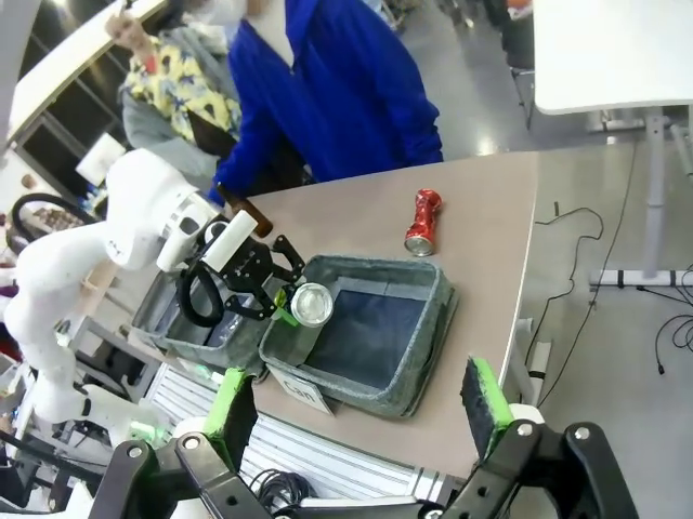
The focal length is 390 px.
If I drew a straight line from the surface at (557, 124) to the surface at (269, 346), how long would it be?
212.8 centimeters.
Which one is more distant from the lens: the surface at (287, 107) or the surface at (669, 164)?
The surface at (669, 164).
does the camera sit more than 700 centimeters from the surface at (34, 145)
No.
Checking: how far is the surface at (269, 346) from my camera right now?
67.6 centimeters.
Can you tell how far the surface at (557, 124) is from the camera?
197.6 centimeters.
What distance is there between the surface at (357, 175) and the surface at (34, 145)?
581.4 centimeters.
